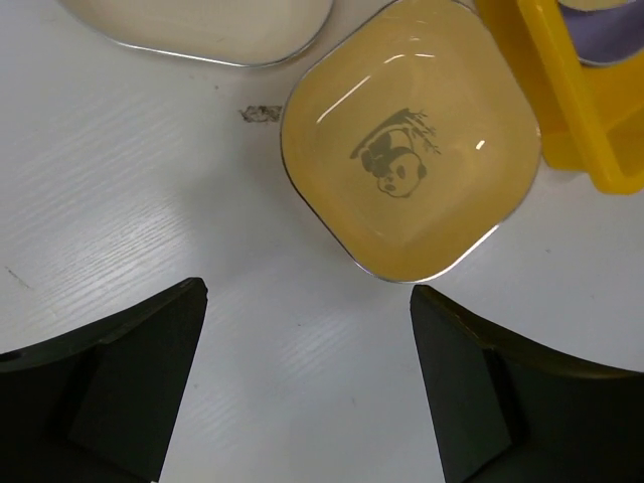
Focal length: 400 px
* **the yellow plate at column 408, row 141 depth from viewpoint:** 10.2 inches
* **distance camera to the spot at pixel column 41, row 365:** 2.6 inches
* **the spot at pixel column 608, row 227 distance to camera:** 12.0 inches
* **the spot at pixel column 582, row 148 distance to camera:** 9.0 inches
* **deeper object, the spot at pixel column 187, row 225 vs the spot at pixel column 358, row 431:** the spot at pixel column 358, row 431
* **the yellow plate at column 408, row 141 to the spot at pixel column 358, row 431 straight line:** 8.3 inches
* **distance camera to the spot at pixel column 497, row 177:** 10.5 inches
